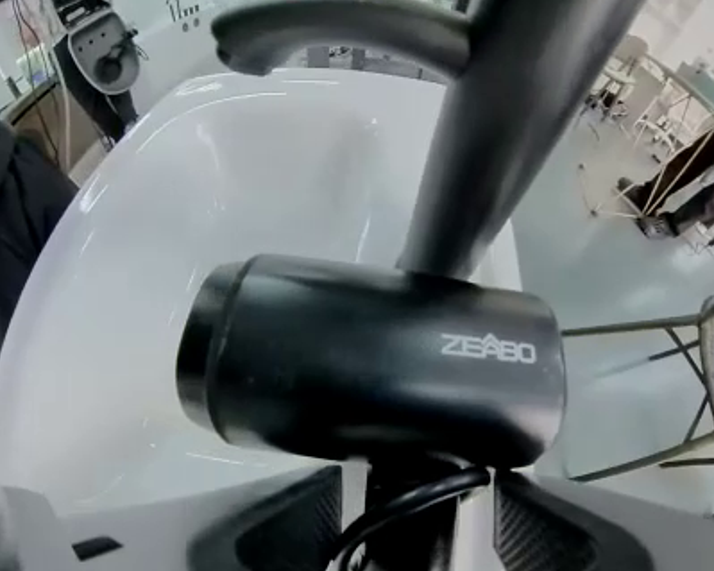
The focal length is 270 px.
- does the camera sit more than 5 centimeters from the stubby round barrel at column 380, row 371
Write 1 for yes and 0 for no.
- 1
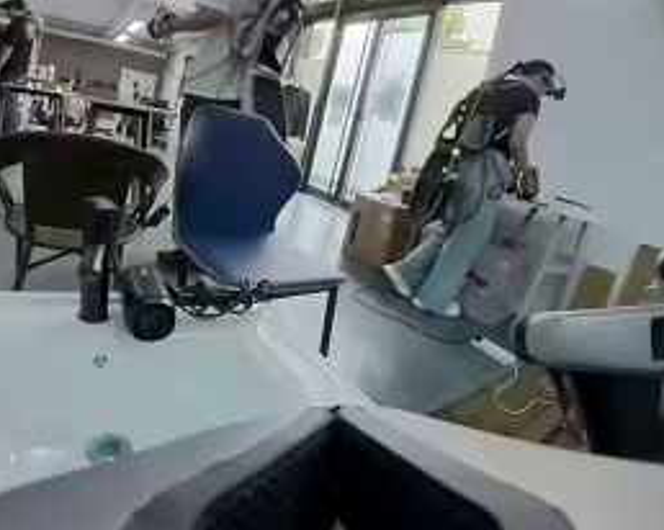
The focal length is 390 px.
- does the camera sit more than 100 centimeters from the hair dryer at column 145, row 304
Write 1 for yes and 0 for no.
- 0
